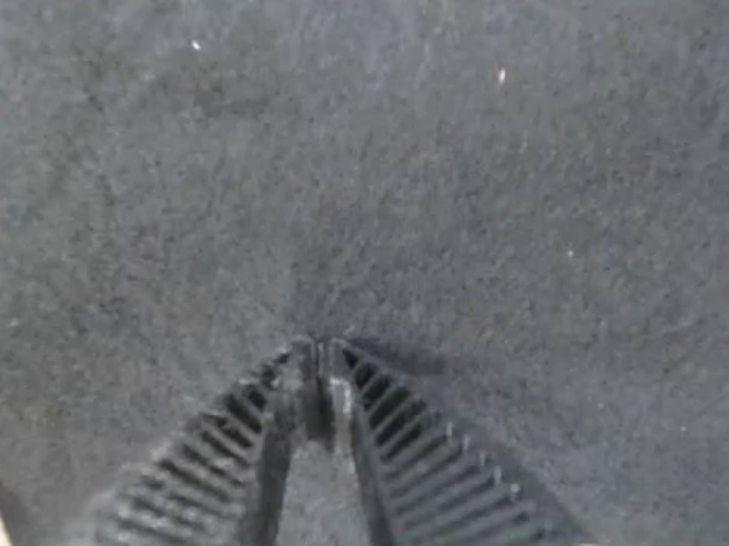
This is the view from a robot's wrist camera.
**how far away is the point at (217, 381) from the point at (270, 27)
Measure in centimeters.**
6.2 centimetres.

**I'm checking: the point at (70, 212) further than 5 centimetres from the camera?**
Yes.

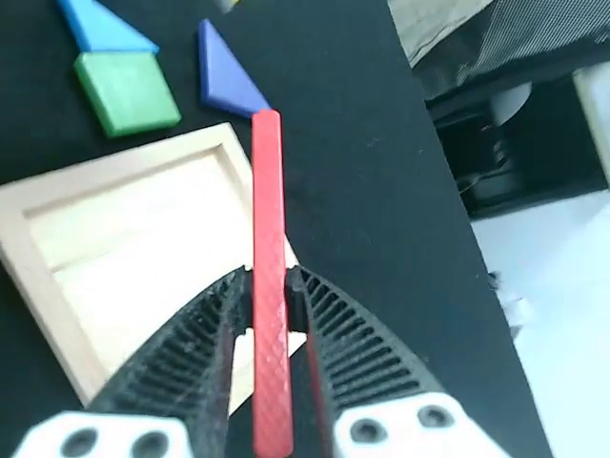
**how far away is the point at (231, 232) from the point at (262, 214)
Measure in centimeters.**
10.2 centimetres.

**I'm checking: the point at (231, 232) further than 10 centimetres from the camera?**
Yes.

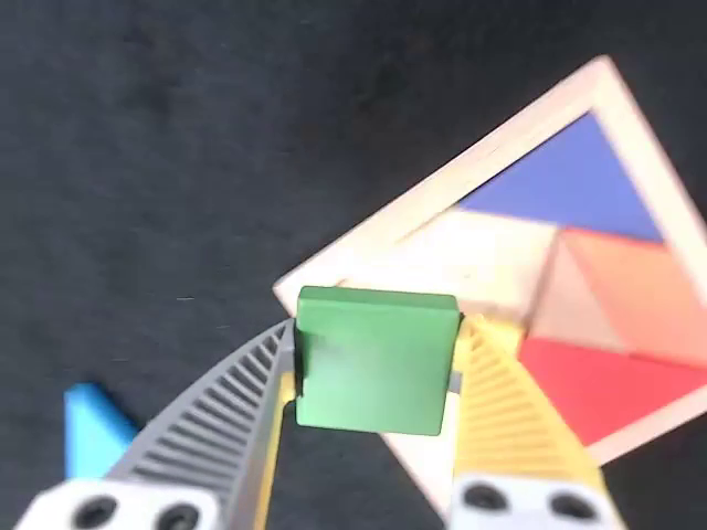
**how far away is the point at (578, 237) from the point at (632, 496)
Measure in centimeters.**
10.3 centimetres.

**I'm checking: the point at (109, 276) further than 40 centimetres from the camera?**
No.

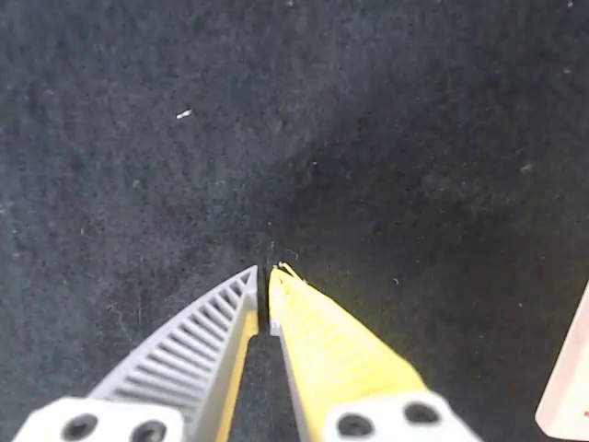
**how far away is the point at (47, 74) from the point at (198, 323)
Measure in centimeters.**
7.9 centimetres.

**I'm checking: the point at (198, 323) further than 24 centimetres from the camera?**
No.

